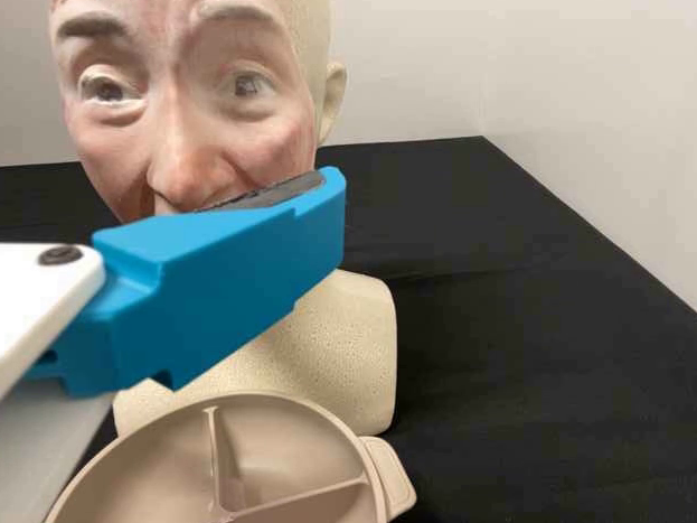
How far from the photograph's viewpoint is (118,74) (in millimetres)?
194

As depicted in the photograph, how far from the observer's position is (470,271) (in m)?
0.509

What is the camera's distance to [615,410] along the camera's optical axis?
13.64 inches

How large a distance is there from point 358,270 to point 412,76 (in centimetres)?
48.4

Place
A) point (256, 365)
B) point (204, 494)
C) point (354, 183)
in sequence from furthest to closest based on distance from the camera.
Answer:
point (354, 183) → point (256, 365) → point (204, 494)

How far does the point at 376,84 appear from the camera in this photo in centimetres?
86.3

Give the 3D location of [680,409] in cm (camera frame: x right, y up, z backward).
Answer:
(23.4, -10.4, -34.4)

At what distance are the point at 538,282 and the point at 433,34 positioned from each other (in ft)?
1.738

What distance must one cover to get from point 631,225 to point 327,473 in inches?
16.20

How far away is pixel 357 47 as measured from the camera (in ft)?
2.723

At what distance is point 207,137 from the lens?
196mm

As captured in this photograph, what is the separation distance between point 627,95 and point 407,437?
0.418m

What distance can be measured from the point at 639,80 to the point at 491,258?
226 mm

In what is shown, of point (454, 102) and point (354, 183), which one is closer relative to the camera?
point (354, 183)

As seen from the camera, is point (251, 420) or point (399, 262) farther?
point (399, 262)

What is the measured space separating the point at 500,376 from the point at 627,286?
188 millimetres

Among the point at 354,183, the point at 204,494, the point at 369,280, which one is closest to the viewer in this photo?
the point at 204,494

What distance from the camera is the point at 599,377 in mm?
373

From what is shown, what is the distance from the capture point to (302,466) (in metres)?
0.303

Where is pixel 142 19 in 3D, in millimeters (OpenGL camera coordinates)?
(-76, 90, -180)

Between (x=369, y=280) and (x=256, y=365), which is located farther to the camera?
(x=369, y=280)

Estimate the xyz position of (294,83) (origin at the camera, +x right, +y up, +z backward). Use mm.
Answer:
(-24, 78, -211)

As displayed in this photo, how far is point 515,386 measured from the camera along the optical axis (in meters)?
0.369
